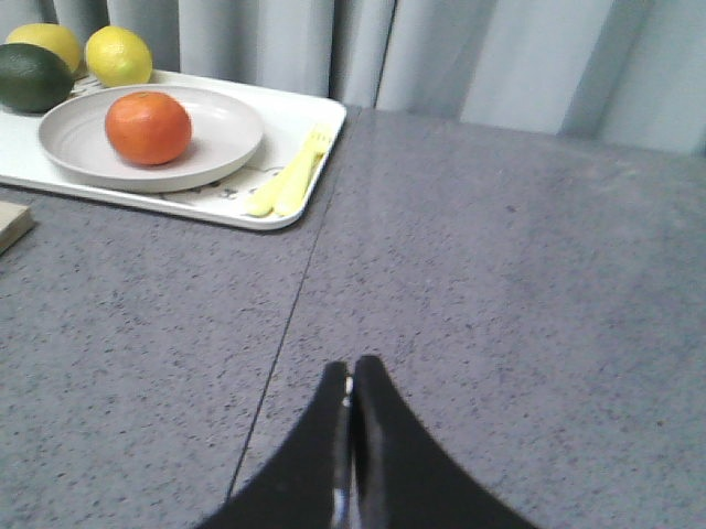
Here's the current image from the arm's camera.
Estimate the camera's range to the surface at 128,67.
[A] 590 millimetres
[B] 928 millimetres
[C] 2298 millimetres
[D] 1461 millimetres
[A]
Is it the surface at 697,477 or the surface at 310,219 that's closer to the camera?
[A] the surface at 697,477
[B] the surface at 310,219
[A]
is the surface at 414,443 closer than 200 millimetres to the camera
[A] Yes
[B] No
[A]
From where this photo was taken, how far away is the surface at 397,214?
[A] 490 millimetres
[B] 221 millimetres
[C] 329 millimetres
[A]
